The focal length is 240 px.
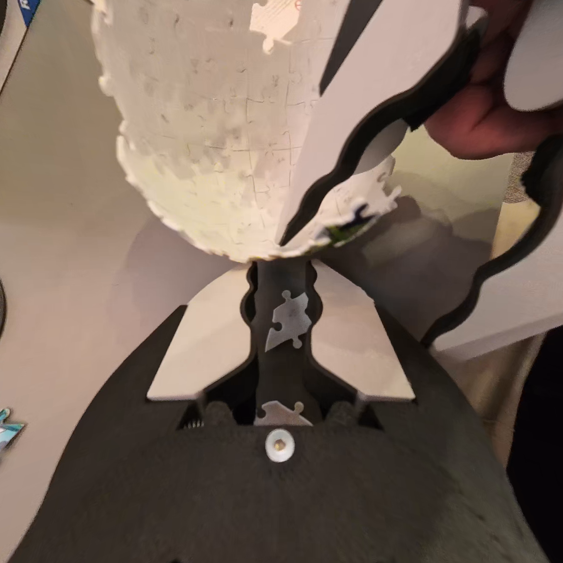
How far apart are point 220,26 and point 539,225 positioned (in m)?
0.154

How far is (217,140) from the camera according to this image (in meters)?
0.140

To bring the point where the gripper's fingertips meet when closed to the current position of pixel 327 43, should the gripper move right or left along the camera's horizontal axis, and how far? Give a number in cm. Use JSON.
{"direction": "right", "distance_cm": 2.4}

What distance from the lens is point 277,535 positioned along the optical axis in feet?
0.125

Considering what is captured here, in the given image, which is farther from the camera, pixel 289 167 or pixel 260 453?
pixel 289 167

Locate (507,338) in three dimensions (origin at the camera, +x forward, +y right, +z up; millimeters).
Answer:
(71, 68, -17)

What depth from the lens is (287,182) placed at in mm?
157

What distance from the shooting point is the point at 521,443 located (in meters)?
0.147

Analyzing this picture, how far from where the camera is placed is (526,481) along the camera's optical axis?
0.141m

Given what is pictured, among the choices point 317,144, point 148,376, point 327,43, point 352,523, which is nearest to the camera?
point 352,523

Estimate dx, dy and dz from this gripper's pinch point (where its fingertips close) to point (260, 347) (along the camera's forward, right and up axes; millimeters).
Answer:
(6, -13, -51)

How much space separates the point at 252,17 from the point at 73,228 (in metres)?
0.158

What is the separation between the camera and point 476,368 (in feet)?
0.518

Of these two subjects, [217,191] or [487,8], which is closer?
[487,8]

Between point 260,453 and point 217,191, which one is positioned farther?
point 217,191

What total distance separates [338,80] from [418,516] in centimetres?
11.3

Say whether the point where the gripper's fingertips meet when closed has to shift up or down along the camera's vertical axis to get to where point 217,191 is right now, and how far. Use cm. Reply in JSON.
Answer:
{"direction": "up", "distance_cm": 4.4}

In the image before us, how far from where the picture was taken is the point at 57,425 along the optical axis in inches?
5.31

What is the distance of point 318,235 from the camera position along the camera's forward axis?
11.3 centimetres

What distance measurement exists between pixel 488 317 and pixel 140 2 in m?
0.167

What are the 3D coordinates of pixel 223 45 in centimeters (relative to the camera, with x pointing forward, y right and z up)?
(11.9, -2.9, 11.9)

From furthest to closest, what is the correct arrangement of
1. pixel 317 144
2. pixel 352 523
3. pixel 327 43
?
pixel 327 43 → pixel 317 144 → pixel 352 523

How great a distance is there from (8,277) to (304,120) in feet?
0.676

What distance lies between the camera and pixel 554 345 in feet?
0.510

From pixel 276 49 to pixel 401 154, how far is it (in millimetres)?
107

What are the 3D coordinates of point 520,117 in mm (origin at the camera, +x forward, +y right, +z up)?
(91, 92, 63)

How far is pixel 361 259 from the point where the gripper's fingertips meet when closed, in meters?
0.057
